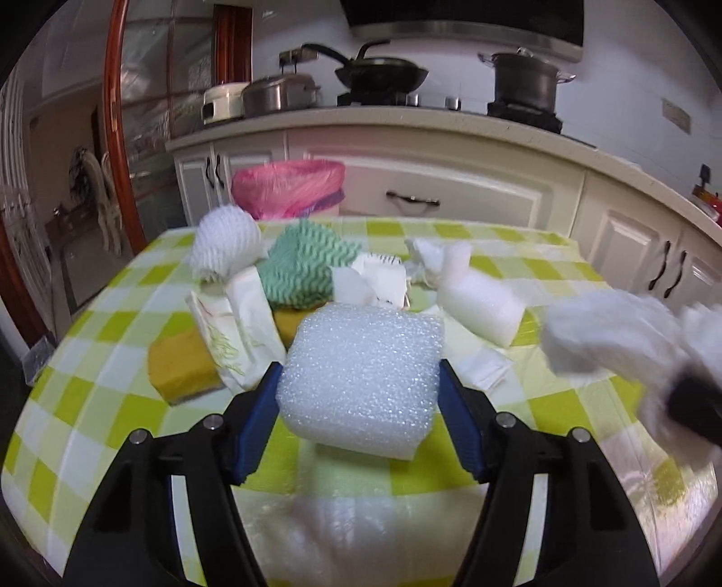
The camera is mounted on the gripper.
greater camera distance (the point at (212, 165), the pan at (383, 74)) ... The point at (212, 165).
depth offset the white foam roll at (478, 298) relative to the white bubble-wrap block at (361, 375) ... 12.3 centimetres.
the pink liner at (288, 188) z distance from camera ... 46.4 centimetres.
camera range to the point at (210, 120) ... 96.2 centimetres.
depth to the green zigzag cloth at (306, 266) ... 20.2 centimetres.
distance to the point at (206, 259) minus distance to the point at (252, 408) ... 18.5 centimetres.
